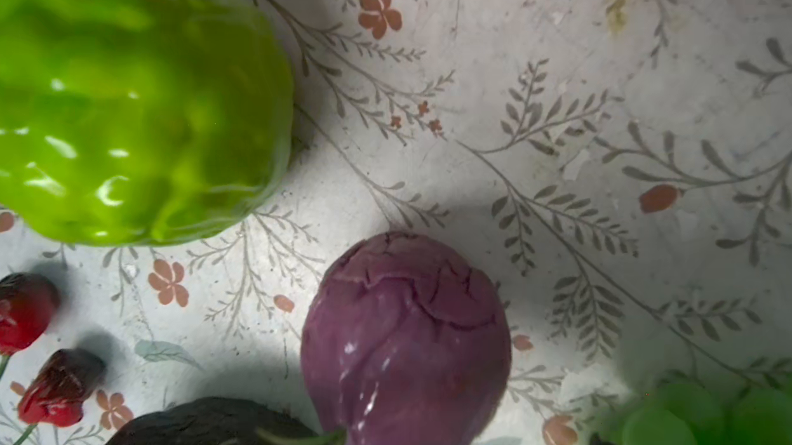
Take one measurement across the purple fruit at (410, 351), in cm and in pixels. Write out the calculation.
Actual span ≈ 5.4 cm
Edges: (304, 327), (509, 374)
Span in the image = √((509 - 304)² + (374 - 327)²) = 210 px
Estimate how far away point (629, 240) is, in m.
0.134
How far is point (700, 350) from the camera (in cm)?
13.5
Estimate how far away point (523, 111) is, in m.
0.134
